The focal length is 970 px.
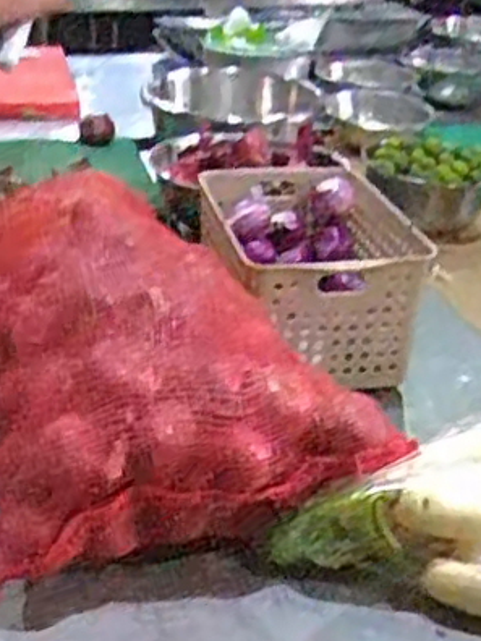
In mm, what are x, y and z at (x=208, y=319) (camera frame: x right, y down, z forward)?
(-24, 0, 711)

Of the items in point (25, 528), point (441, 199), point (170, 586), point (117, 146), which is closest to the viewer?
point (25, 528)

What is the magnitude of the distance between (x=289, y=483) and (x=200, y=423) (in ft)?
0.26

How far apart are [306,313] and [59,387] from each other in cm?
30.6

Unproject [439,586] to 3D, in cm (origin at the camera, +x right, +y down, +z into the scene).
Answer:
(13.9, 18.7, 68.6)

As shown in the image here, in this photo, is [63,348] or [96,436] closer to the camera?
[96,436]

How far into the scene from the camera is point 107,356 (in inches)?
26.51

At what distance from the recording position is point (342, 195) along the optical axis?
3.701 feet

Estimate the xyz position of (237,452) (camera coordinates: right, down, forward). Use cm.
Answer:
(-0.2, 9.2, 67.5)

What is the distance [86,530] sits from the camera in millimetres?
650

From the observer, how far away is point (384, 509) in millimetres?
683

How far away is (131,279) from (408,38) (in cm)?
172.6

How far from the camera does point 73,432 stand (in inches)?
25.22

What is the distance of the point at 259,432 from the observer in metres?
0.68

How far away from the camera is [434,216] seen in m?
1.41

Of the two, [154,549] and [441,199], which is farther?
[441,199]

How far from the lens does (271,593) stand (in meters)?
0.70

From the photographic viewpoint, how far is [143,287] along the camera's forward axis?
2.406 ft

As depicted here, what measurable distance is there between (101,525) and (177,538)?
0.06 metres

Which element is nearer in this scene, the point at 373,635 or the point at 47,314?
the point at 373,635

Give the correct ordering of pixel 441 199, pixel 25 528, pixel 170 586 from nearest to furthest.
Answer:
pixel 25 528, pixel 170 586, pixel 441 199

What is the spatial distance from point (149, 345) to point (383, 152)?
0.88 m

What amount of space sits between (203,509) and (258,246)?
450 millimetres
